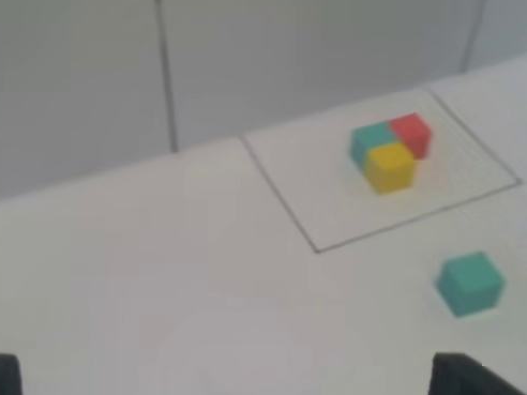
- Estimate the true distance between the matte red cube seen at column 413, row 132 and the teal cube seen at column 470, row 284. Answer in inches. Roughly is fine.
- approx 9 in
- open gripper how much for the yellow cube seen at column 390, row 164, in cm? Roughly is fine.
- Looks like 6 cm.
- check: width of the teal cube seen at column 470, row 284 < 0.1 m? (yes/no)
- Yes
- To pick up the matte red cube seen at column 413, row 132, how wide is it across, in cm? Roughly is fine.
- About 5 cm, judging by the image.
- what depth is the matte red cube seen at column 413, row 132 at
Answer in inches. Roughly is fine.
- I'd say 30 in.
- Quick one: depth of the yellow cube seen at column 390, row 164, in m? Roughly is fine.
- Somewhere near 0.72 m.
